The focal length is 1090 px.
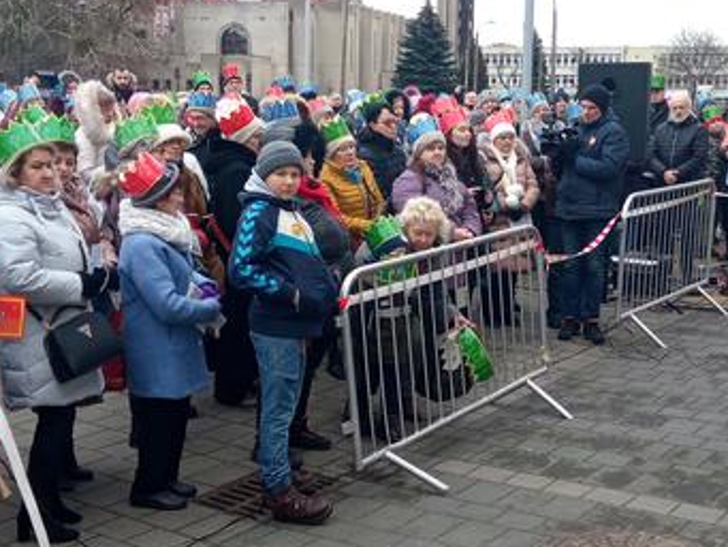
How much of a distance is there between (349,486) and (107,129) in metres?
3.47

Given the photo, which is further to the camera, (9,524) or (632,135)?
(632,135)

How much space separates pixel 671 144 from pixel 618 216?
2396 millimetres

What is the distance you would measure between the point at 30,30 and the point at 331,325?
28574 millimetres

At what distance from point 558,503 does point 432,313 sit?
1.42 meters

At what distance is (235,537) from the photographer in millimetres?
5385

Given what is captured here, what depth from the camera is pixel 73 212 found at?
6291mm

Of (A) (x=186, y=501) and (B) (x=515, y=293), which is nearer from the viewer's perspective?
(A) (x=186, y=501)

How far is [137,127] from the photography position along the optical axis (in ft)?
22.1

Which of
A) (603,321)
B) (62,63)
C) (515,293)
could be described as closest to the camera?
(515,293)

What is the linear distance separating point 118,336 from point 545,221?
229 inches

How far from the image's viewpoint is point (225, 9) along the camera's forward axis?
80008 mm

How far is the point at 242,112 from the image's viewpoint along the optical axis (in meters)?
7.42

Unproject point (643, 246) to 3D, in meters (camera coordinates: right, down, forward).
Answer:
(2.49, -0.24, 9.60)

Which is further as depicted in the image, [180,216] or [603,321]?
[603,321]

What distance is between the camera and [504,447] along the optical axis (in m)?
6.67

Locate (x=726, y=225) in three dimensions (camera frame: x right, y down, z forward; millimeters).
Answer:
(4375, -579, 12968)

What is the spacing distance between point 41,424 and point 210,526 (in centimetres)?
98

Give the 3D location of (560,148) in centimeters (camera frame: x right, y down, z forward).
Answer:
(178, -113, 982)

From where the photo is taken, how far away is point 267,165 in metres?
5.54

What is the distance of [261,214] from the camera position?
5500 millimetres

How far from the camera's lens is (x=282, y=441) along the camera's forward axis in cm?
554

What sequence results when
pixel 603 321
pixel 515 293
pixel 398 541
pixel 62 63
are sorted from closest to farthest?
pixel 398 541
pixel 515 293
pixel 603 321
pixel 62 63
